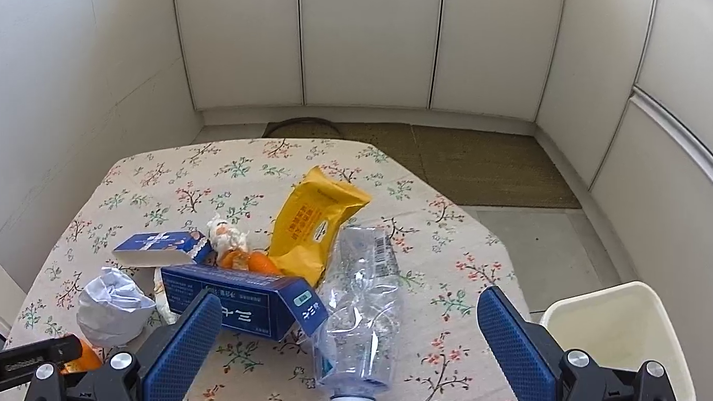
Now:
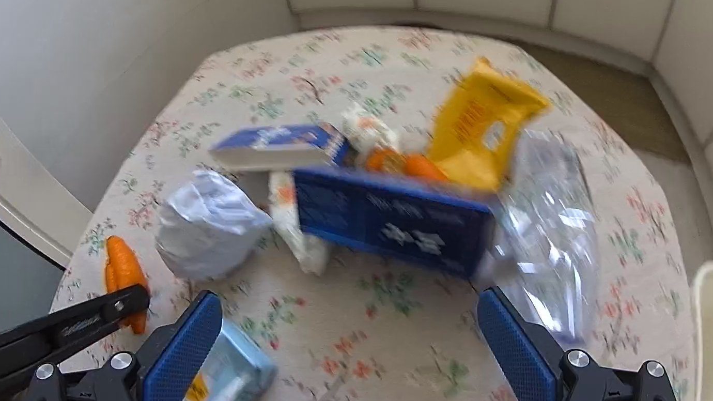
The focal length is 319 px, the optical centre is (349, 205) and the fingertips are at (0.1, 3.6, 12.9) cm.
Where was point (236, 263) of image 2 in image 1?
[134, 336]
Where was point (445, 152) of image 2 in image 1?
[281, 248]
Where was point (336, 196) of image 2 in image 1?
[189, 288]
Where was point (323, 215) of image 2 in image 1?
[183, 301]
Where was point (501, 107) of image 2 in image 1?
[328, 208]
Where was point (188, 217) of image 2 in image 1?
[97, 300]
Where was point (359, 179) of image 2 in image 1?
[207, 274]
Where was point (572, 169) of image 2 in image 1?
[382, 251]
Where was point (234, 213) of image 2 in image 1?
[128, 299]
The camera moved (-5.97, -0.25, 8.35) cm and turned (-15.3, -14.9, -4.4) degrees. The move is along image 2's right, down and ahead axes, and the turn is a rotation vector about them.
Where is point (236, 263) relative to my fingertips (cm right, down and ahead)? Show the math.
In image 1: (134, 336)
Lens distortion: too large to triangulate
Depth ≈ 21.1 cm
Right of the camera ≈ -7.9 cm
Down from the camera ≈ 4.1 cm
From the fingertips = (right, down, depth) - fingertips = (-7.9, 4.1, 21.1) - (0.1, 3.6, 12.9) = (-8.0, 0.5, 8.2) cm
Between the fingers? no
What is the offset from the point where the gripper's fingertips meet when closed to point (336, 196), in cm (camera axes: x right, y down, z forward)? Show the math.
In image 1: (189, 288)
Lens distortion: too large to triangulate
Depth ≈ 17.1 cm
Right of the camera = (x - centre x) · depth / focal length = (336 - 349) · 17.1 / 319 = -0.7 cm
Down from the camera = (y - centre y) · depth / focal length = (196 - 205) · 17.1 / 319 = -0.5 cm
From the fingertips = (right, down, depth) - fingertips = (-0.7, -0.5, 17.1) - (0.1, 3.6, 12.9) = (-0.8, -4.1, 4.2) cm
Between the fingers? no
